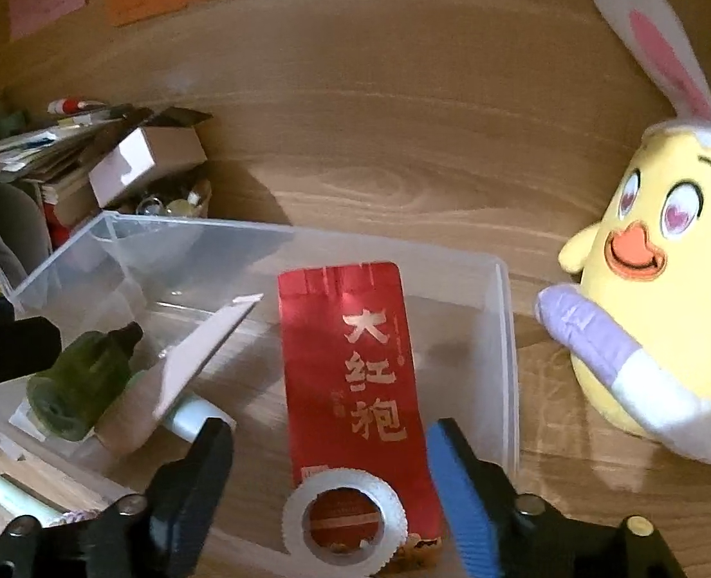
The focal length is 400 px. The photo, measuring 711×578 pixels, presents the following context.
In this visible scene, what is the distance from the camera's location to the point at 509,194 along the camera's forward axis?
0.893ft

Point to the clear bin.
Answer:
(507,353)

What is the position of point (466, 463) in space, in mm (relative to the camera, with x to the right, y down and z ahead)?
(28, 42, 88)

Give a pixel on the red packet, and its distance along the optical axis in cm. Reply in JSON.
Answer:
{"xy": [354, 391], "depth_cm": 15.9}

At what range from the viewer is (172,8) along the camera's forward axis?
237mm

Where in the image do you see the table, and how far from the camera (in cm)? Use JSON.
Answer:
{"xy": [399, 172], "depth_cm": 28.7}

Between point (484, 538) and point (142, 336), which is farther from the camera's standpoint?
point (142, 336)

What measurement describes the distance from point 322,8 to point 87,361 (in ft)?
0.88

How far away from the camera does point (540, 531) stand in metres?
0.06

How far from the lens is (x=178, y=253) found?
237 mm

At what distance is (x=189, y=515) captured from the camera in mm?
66

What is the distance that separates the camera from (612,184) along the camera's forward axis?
0.24 meters

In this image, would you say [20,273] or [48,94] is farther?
[48,94]

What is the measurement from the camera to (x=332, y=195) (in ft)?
1.03

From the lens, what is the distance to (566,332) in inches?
6.72

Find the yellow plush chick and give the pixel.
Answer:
(702,301)

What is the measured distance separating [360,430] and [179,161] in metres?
0.25

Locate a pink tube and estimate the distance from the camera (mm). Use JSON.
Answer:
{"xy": [200, 365], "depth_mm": 194}

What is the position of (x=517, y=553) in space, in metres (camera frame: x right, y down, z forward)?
(0.033, 0.050, 0.060)

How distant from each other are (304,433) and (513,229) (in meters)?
0.22

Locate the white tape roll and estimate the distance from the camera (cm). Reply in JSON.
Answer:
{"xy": [345, 520], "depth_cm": 12.8}

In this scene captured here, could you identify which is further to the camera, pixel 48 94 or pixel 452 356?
pixel 48 94

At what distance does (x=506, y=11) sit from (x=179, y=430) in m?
0.31
